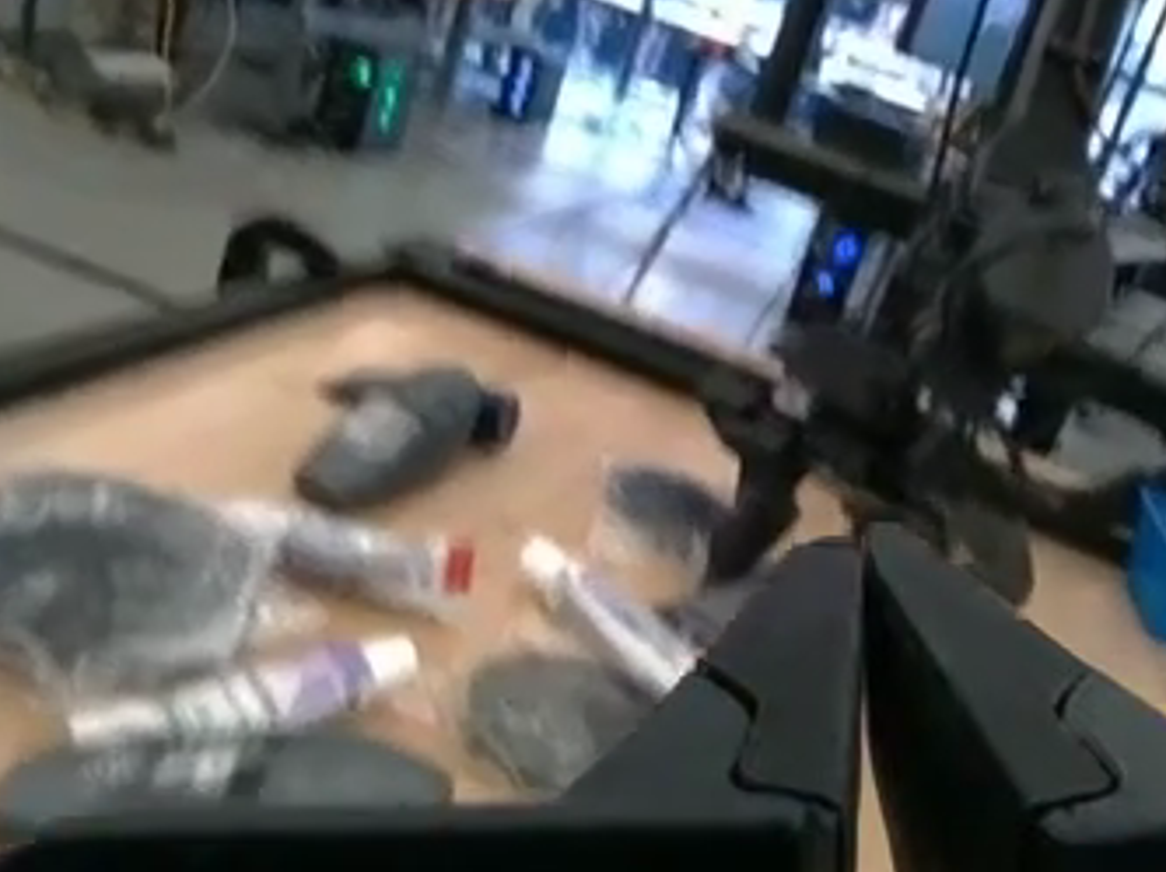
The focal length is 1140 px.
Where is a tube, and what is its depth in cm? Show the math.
Pixel: (295, 691)
Edge pixels: (86, 745), (418, 658)
Size in the image = sqrt((418 - 86)**2 + (745 - 658)**2) = 343 px
True size ~ 10.8 cm
Depth = focal length * true size / size in the image = 1140 * 10.8 / 343 = 35.9 cm
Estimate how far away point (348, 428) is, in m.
0.508
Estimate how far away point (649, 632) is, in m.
0.455
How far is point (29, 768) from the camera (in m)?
0.288
